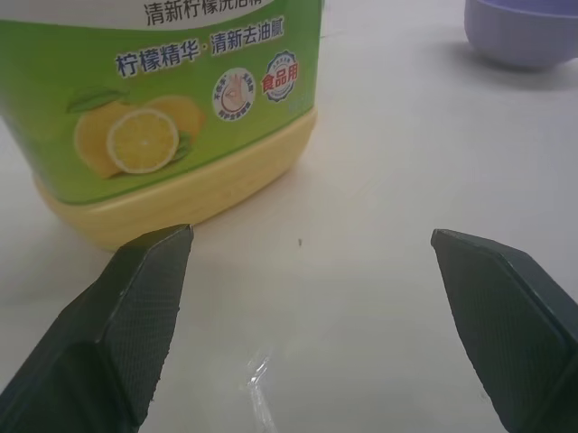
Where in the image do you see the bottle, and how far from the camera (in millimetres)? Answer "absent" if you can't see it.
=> x=172, y=108, 132 mm
